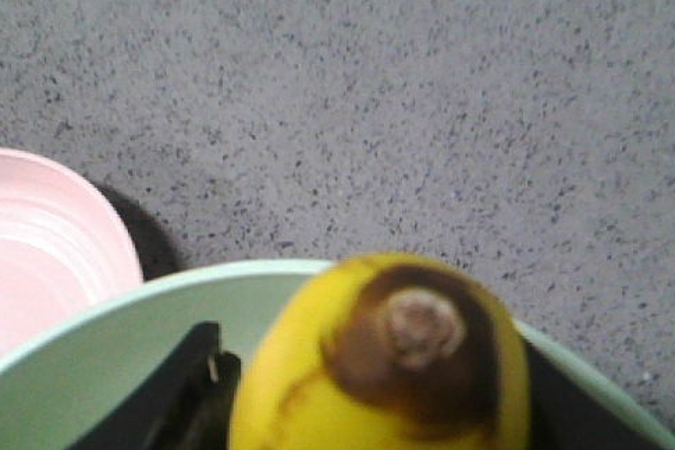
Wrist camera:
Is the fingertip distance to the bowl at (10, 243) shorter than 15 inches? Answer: yes
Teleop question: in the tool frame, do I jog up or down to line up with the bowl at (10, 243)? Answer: down
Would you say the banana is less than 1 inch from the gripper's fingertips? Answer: no
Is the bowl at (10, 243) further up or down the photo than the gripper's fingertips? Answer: up
